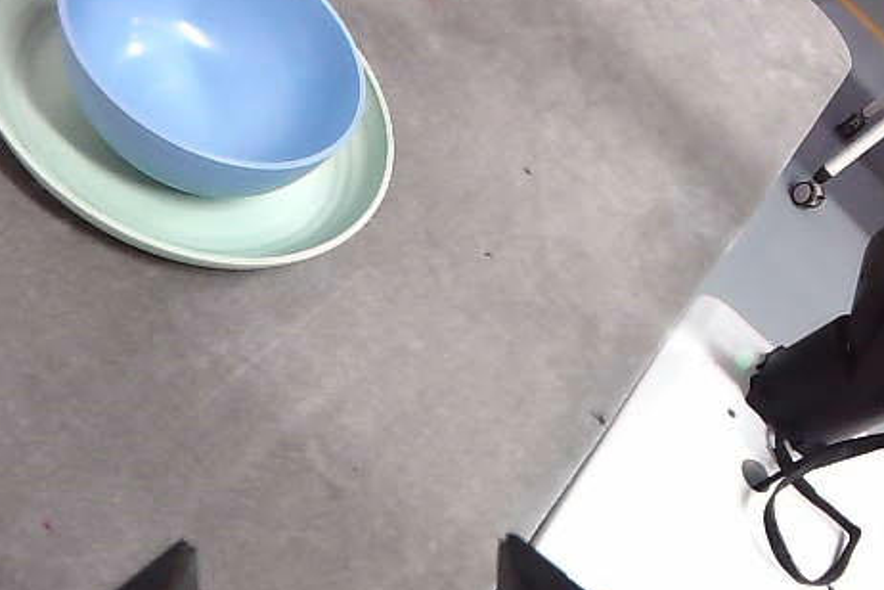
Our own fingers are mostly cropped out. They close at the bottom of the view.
(1) What is the blue bowl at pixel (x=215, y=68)'s position relative to the fingertips, in the tool frame? A rough figure will do.
Solution: 3 inches left, 2 inches up and 14 inches forward to get there.
(2) Distance from the end of the fingers to the green plate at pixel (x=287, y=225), please. A rough figure will do.
Solution: 12 inches in a straight line.
